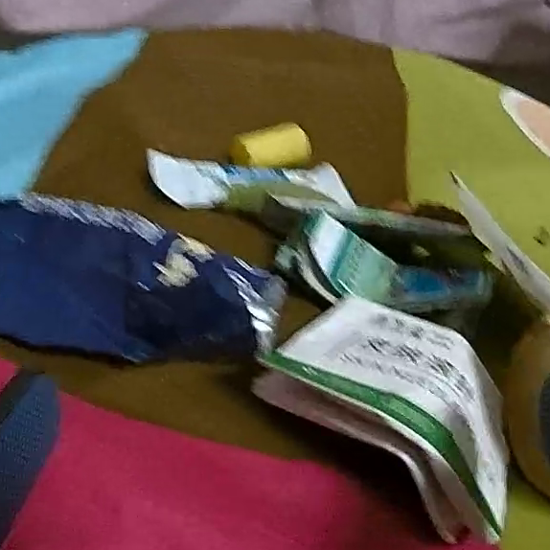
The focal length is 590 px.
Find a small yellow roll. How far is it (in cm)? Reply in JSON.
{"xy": [270, 141], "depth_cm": 23.3}
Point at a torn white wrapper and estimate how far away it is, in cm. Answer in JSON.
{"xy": [234, 180], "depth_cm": 21.0}
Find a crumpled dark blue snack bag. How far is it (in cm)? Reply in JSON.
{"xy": [79, 281], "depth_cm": 15.1}
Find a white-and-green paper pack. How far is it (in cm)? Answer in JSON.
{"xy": [404, 405], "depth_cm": 12.0}
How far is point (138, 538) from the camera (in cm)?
10.6
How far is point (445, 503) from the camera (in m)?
0.114
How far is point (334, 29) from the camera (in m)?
1.038
